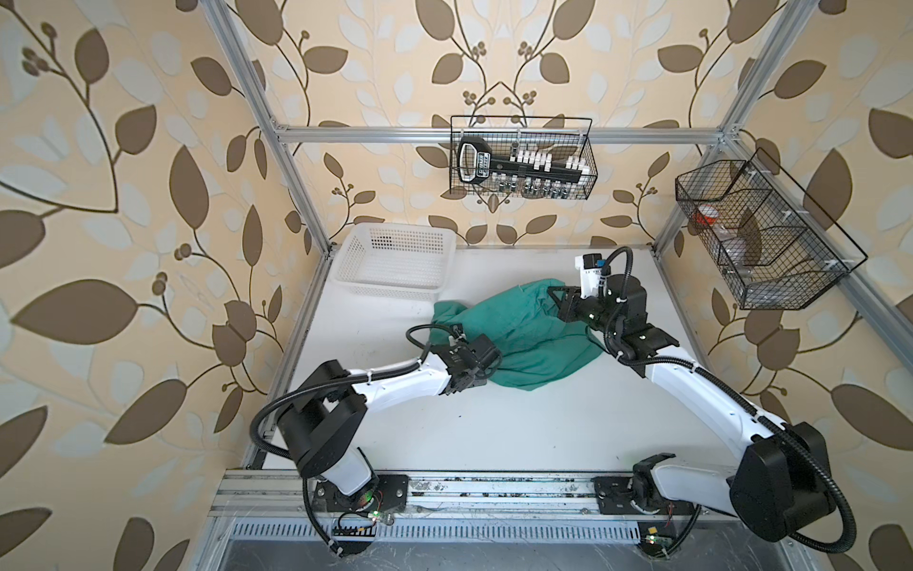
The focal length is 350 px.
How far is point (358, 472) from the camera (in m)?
0.610
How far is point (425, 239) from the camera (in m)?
1.164
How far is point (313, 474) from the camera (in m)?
0.456
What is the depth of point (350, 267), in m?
1.105
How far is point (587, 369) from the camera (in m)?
0.937
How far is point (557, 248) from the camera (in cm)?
124.1
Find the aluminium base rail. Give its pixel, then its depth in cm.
(260, 507), 75.1 cm
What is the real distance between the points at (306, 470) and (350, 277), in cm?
73.2
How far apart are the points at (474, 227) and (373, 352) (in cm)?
52.6
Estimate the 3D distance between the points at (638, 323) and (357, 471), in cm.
56.1
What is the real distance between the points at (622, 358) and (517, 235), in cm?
70.0
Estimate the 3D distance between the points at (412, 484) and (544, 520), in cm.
28.9
